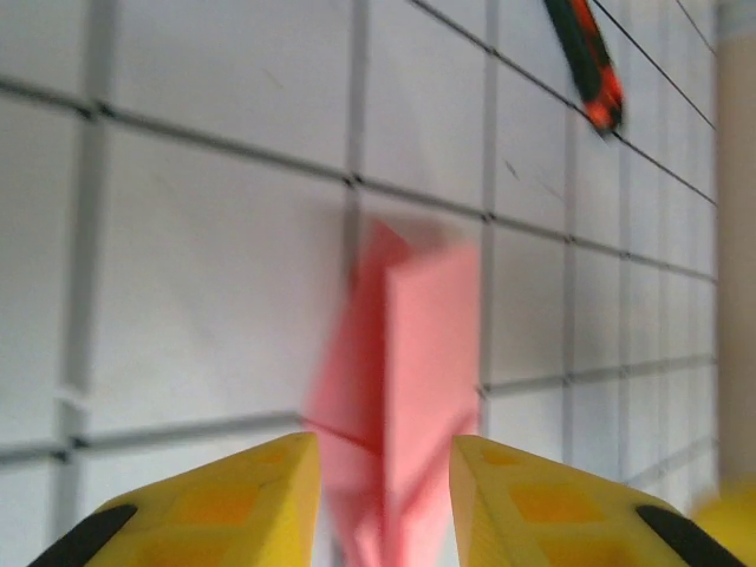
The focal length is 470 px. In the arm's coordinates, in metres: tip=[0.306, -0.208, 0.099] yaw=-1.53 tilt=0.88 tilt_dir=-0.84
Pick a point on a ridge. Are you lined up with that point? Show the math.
Ridge: at (384, 454)
Spot straight below the gripper: (201, 395)
Offset right in the picture ≈ 0.084 m
Offset up in the picture ≈ -0.035 m
Picture right, in the arm's axes = (cos(yaw), sin(yaw)) = (cos(-1.53), sin(-1.53)) = (0.041, -0.999)
Picture up, in the arm's axes = (-sin(yaw), cos(yaw)) = (0.999, 0.041)
Move = offset right · picture right + offset up · picture up = 0.084 · (0.041, -0.999) + (-0.035) · (0.999, 0.041) = (-0.032, -0.085) m
New position = tip + move = (0.306, -0.208) + (-0.032, -0.085) = (0.274, -0.293) m
Distance to move = √((-0.032)² + (-0.085)²) = 0.091 m
Lined up (within 0.02 m)? 0.091 ≥ 0.02, so no
